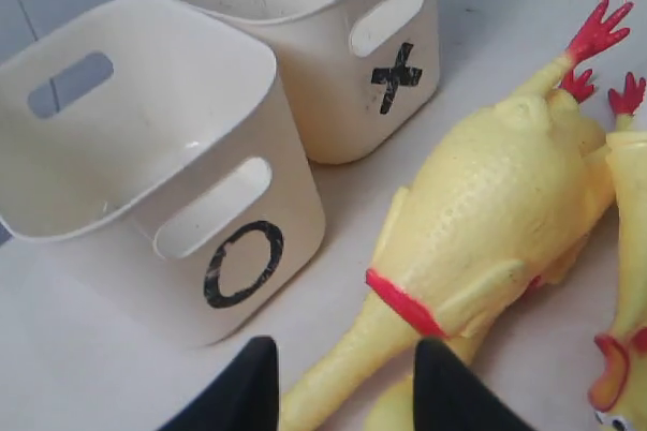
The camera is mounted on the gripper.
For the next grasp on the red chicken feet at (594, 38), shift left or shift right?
Right.
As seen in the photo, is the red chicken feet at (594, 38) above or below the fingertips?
Above.
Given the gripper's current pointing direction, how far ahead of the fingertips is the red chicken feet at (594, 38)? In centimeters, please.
~23.9 cm.
